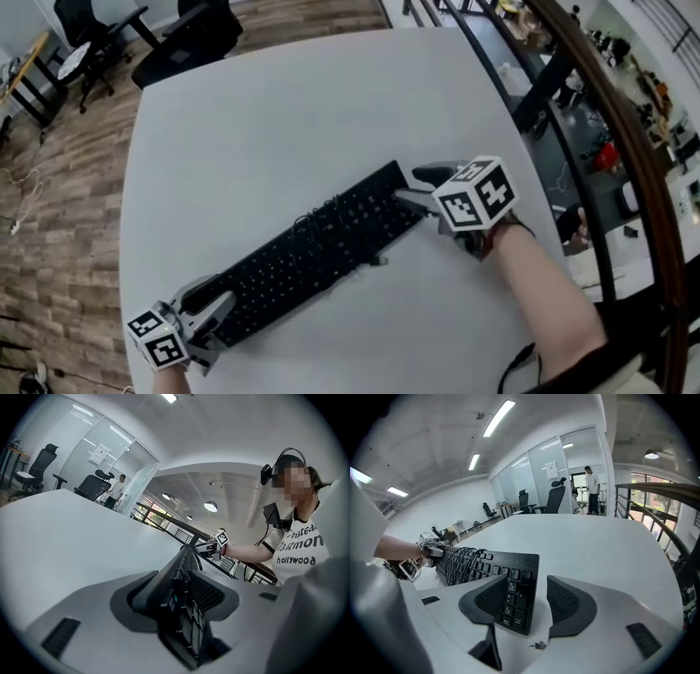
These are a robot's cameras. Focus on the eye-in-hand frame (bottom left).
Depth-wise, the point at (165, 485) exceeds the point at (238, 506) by 1.80 m.
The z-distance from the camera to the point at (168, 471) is 1.97 m.
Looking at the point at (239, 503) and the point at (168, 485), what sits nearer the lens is the point at (239, 503).
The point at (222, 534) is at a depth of 0.39 m.
